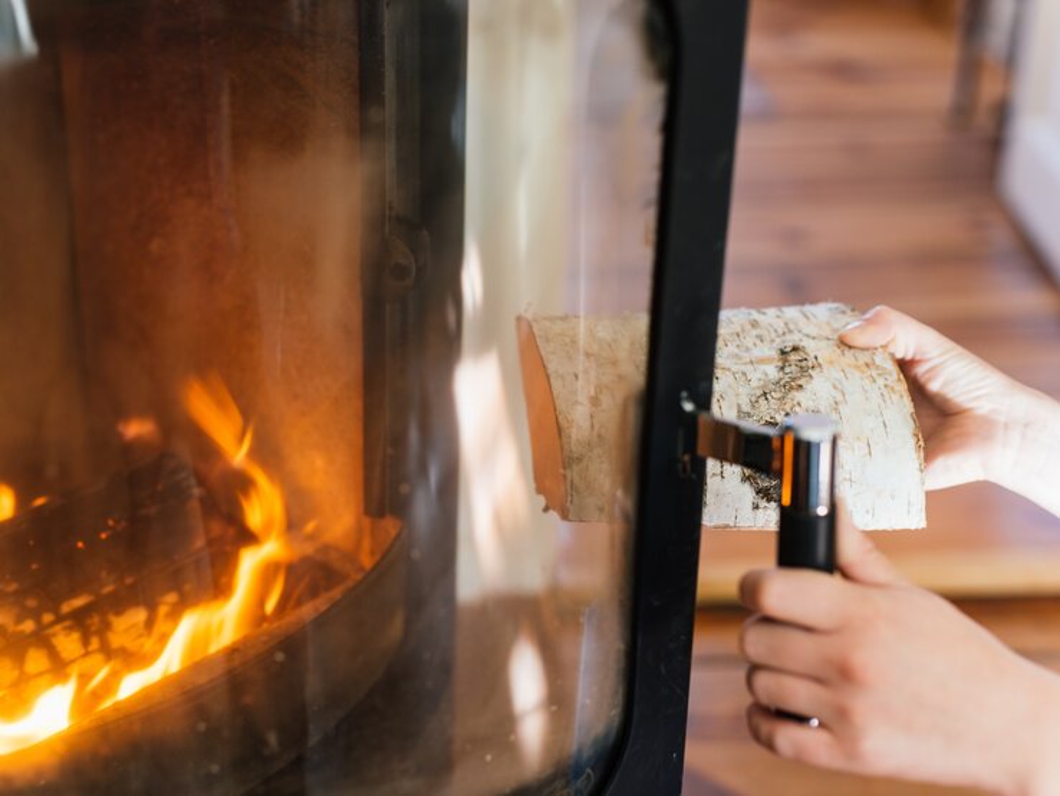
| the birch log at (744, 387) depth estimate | 129 centimeters |
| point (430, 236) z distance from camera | 124 centimeters |
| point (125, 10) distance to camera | 121 centimeters |
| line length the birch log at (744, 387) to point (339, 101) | 30 centimeters |
